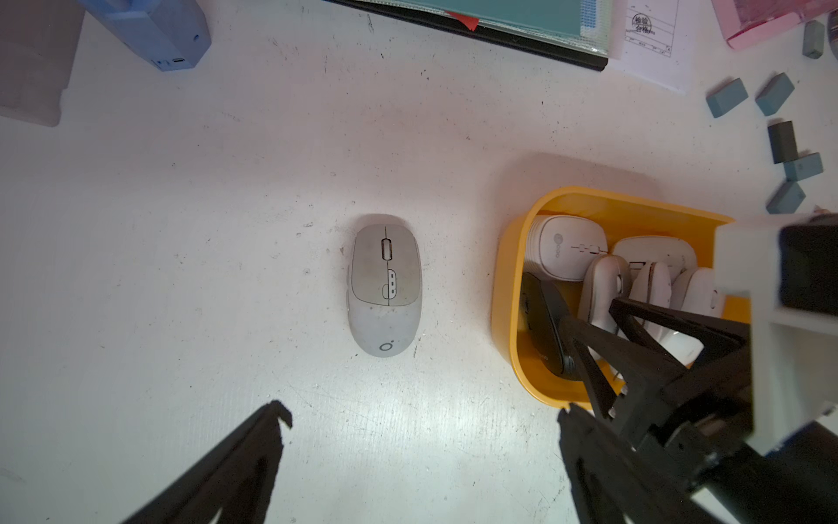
How far must I translate sideways so my jaws align with the white mouse at 385,266?
A) 29 millimetres left B) 29 millimetres right
A)
What forward advance puts the fingertips level with the white mouse at 385,266?
A) 149 millimetres B) 304 millimetres
A)
